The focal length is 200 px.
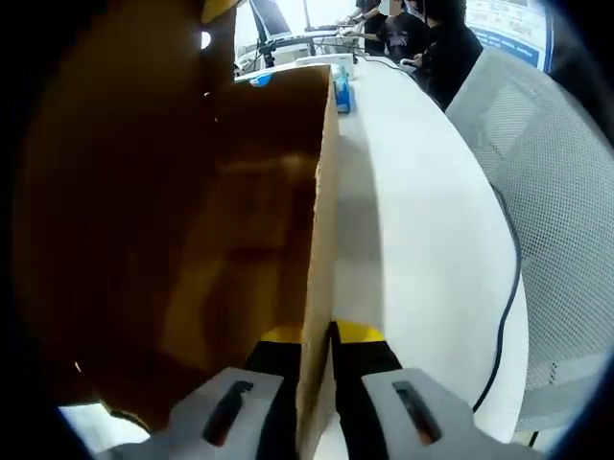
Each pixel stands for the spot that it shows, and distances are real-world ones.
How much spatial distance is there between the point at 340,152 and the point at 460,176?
132mm

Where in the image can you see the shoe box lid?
[317, 287]

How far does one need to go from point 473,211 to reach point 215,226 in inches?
9.46

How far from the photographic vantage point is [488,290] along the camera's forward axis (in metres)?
0.110

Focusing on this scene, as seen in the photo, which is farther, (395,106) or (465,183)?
(395,106)

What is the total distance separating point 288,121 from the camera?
0.191m

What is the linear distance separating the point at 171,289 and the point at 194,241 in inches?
2.00

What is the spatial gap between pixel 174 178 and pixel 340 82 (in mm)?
231

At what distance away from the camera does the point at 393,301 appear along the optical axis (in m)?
0.123

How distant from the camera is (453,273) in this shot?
12.4 centimetres

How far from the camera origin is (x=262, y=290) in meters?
0.136

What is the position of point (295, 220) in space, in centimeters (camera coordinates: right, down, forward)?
(-1.8, -1.0, 16.1)

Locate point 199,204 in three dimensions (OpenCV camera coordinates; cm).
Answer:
(-12.3, -2.9, 18.1)

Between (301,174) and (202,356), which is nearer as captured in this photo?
(202,356)

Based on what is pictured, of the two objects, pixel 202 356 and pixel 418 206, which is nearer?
pixel 202 356

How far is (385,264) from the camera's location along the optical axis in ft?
0.450

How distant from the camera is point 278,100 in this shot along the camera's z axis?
0.173 m

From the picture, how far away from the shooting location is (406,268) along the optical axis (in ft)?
0.436
